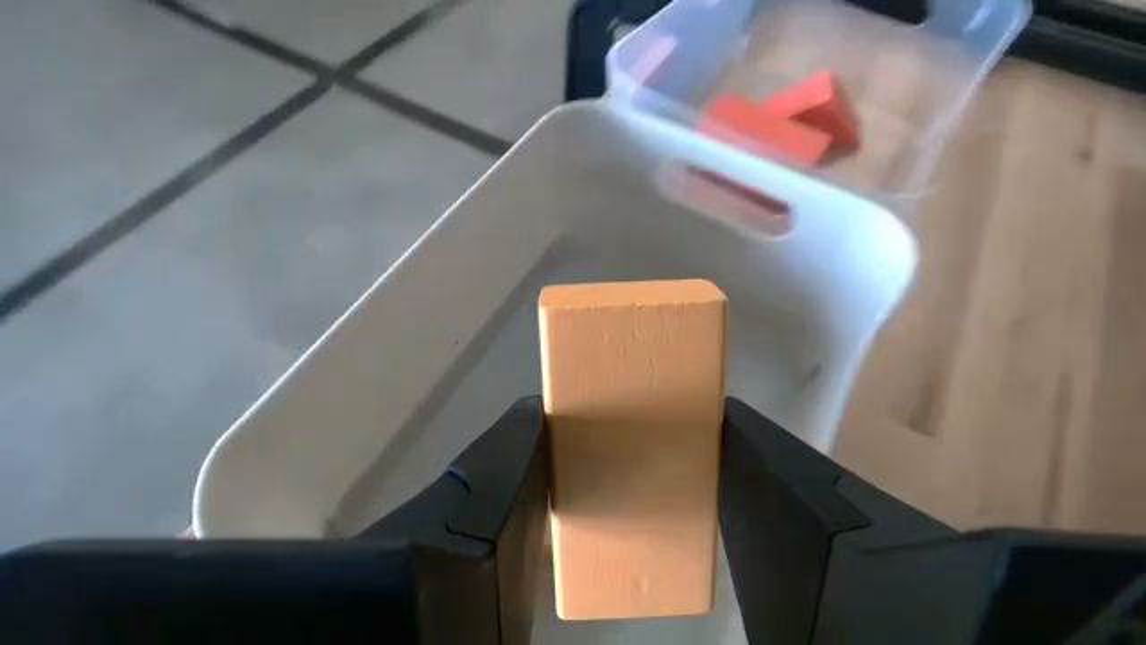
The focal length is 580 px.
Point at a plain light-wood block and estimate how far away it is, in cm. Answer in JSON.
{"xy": [634, 350], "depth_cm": 9.1}
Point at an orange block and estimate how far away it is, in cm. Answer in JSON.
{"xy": [778, 131], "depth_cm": 29.5}
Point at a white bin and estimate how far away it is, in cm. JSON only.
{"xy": [423, 364], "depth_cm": 21.3}
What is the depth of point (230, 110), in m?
1.622
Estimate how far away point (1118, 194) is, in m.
0.329
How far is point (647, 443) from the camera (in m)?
0.095
